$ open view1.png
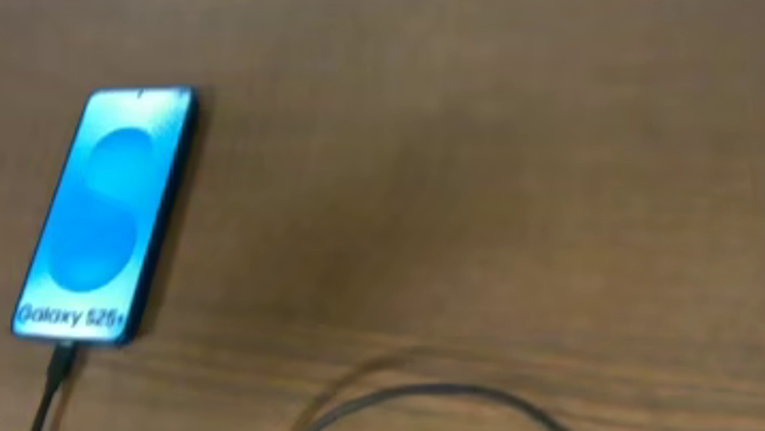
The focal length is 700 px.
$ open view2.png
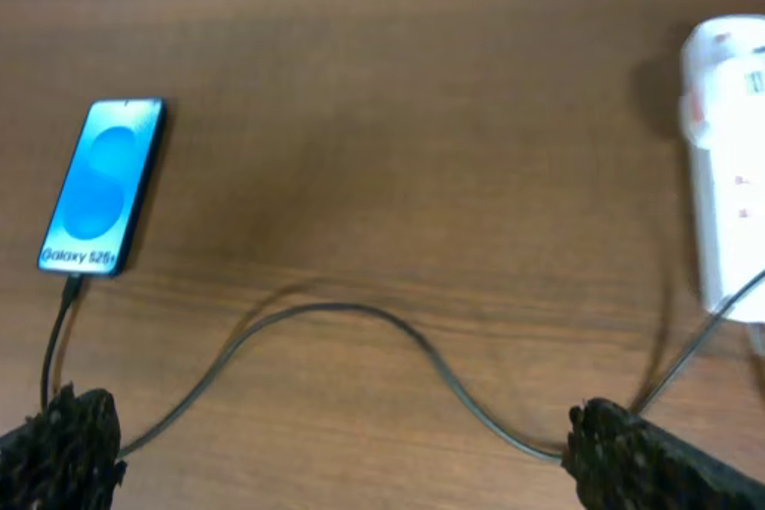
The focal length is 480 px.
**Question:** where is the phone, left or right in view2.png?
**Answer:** left

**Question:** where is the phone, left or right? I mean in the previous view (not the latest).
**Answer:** left

